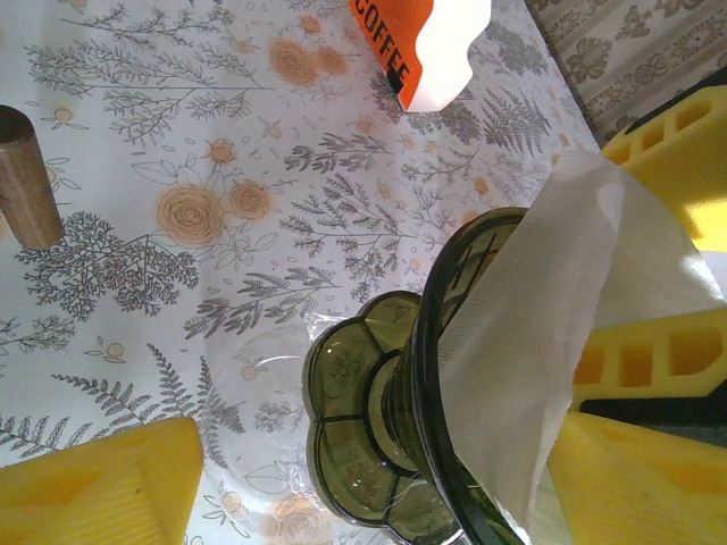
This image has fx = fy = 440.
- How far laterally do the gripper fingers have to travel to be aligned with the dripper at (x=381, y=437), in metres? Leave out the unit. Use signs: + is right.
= 0.003
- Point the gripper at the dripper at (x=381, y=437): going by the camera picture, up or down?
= down
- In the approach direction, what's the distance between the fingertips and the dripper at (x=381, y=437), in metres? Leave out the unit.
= 0.050
